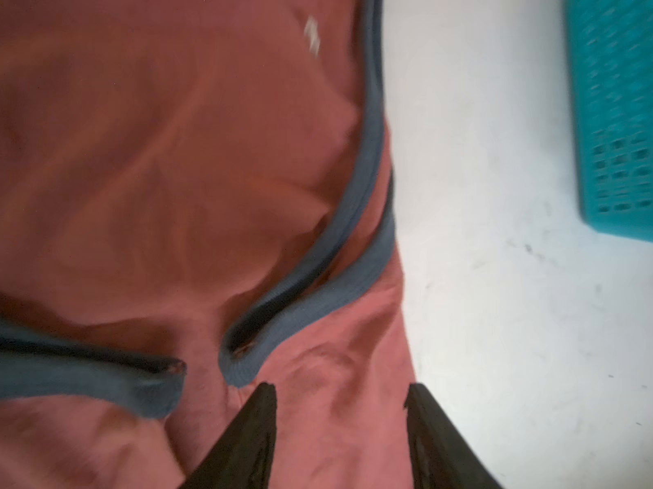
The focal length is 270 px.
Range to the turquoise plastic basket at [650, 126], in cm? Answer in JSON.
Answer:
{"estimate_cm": 16.3}
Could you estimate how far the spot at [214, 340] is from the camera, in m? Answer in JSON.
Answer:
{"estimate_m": 0.145}
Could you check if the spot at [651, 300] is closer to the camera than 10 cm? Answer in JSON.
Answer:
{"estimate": false}
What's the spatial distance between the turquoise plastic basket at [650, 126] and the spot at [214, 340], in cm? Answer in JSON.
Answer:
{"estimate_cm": 29.1}
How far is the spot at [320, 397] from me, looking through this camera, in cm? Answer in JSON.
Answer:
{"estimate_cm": 15.9}
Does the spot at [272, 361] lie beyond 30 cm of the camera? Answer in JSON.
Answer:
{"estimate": false}
